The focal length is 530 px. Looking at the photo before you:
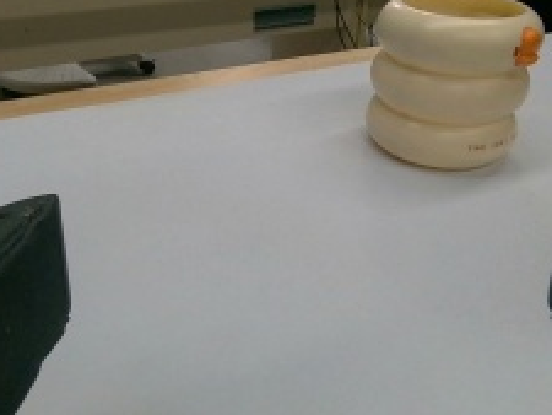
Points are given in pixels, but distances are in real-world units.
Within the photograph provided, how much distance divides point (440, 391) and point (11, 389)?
17.8 centimetres

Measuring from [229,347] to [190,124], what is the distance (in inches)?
8.98

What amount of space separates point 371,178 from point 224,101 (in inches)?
6.45

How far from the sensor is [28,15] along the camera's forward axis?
1.30m

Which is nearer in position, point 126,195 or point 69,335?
point 69,335

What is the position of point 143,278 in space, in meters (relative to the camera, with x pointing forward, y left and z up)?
(0.258, 0.065, -0.035)

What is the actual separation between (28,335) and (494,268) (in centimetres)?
24.9

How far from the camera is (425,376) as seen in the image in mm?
218

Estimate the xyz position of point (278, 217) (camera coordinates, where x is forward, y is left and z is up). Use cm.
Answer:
(30.8, -0.1, -0.5)

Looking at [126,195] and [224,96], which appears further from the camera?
[224,96]

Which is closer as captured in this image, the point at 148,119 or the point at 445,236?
the point at 445,236

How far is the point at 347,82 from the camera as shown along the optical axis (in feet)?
1.63

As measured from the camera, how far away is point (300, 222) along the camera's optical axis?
30.5cm

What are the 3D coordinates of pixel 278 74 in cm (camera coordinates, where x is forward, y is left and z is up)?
(55.0, -0.2, 13.9)

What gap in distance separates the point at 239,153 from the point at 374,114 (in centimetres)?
9.8

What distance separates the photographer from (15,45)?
132.3cm

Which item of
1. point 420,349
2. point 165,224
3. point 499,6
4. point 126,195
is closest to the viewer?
point 420,349

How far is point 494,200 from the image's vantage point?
33.1 centimetres

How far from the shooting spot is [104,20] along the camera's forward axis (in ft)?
4.57

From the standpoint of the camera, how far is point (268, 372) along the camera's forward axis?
0.710 ft

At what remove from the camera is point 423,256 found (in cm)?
28.2

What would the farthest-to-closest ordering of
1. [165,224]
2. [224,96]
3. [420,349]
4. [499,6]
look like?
[224,96] → [499,6] → [165,224] → [420,349]

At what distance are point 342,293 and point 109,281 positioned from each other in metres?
0.11
